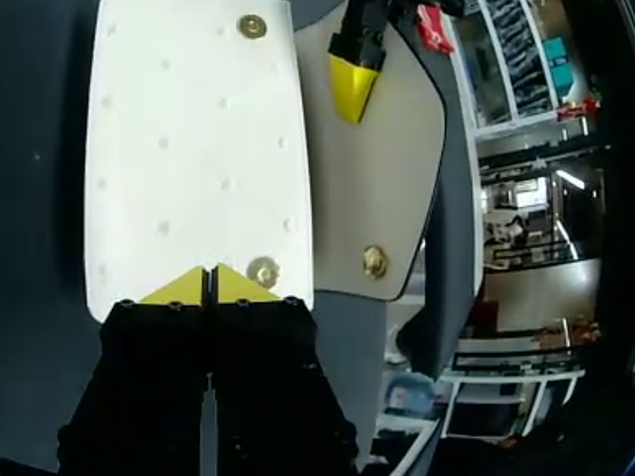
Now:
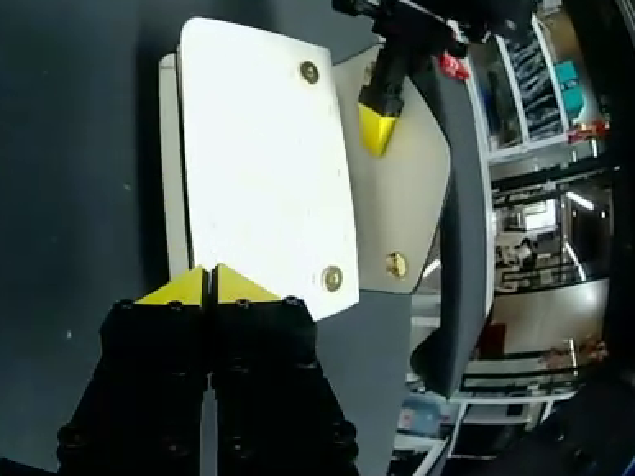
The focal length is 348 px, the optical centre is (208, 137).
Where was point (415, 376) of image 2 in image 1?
[402, 357]
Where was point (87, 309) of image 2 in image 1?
[6, 285]
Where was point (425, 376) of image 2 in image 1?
[411, 357]
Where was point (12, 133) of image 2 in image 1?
out of view
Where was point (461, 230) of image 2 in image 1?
[446, 208]
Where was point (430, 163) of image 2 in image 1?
moved
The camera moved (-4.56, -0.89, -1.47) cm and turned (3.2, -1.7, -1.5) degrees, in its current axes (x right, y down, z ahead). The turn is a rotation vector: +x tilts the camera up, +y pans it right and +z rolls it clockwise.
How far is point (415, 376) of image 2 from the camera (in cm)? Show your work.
Same point in image 1: (402, 357)
Lens distortion: too large to triangulate
Estimated depth ~ 82.1 cm
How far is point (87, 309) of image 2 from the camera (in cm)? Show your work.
Same point in image 1: (6, 285)
Lens distortion: too large to triangulate
Estimated depth ~ 18.4 cm
